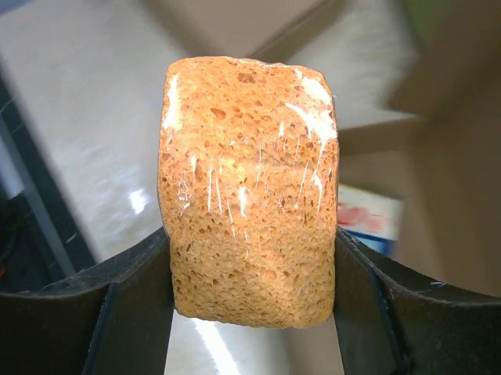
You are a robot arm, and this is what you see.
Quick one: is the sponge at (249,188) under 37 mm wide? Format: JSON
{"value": false}
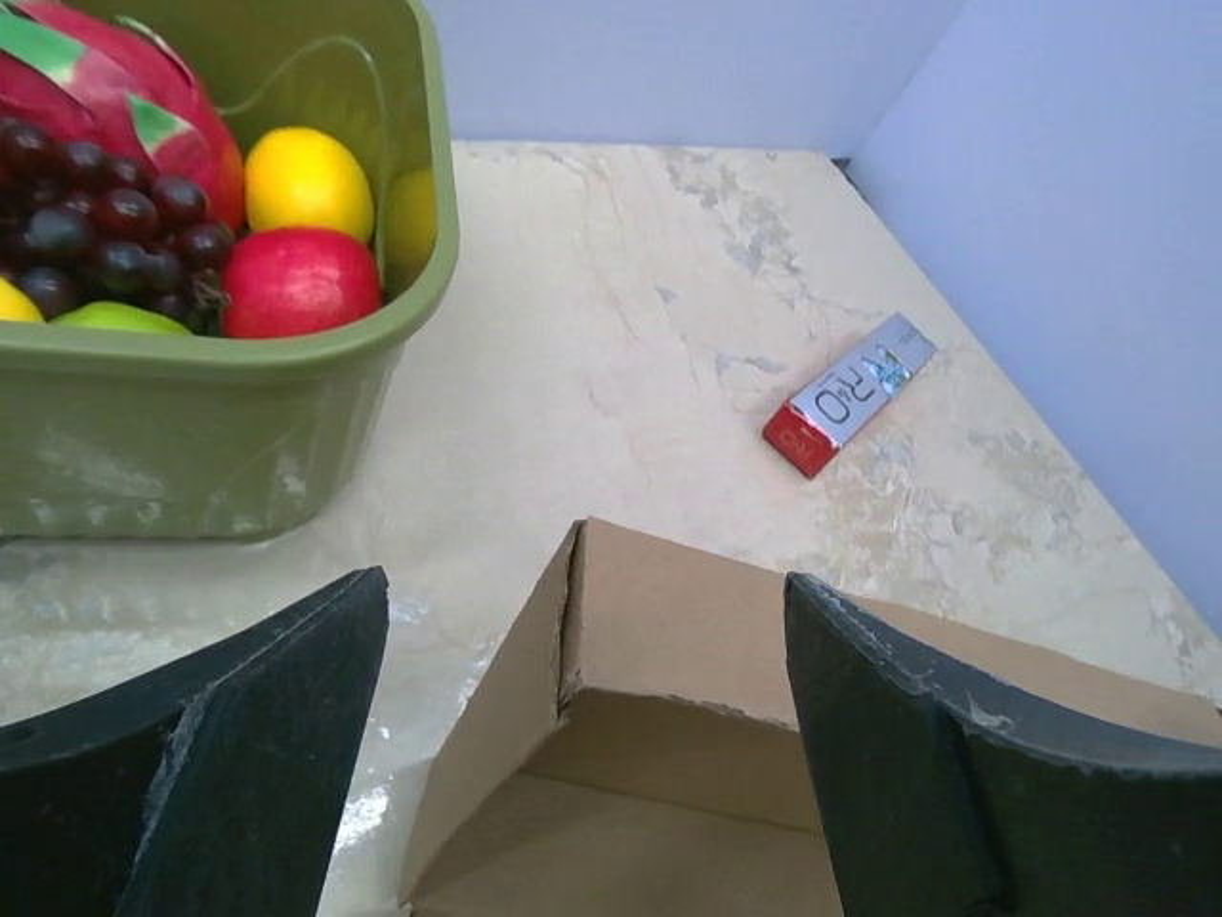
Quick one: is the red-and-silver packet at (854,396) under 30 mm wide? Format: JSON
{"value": false}
